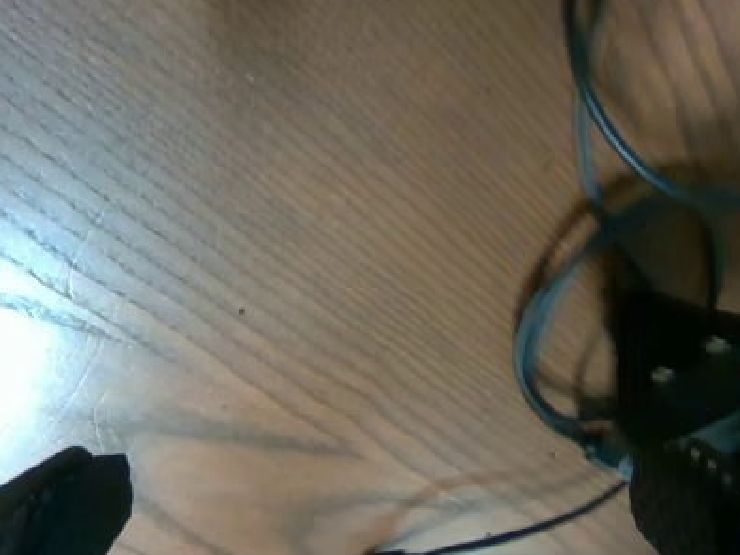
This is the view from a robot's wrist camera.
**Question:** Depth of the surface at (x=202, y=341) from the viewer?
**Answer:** Around 22.3 cm.

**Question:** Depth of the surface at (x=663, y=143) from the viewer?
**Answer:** Around 24.8 cm.

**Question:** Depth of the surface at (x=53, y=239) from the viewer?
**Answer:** Around 19.2 cm.

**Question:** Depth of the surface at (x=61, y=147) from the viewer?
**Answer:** Around 18.1 cm.

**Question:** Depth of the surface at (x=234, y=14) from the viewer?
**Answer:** Around 17.9 cm.

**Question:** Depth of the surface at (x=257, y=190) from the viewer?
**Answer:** Around 20.5 cm.

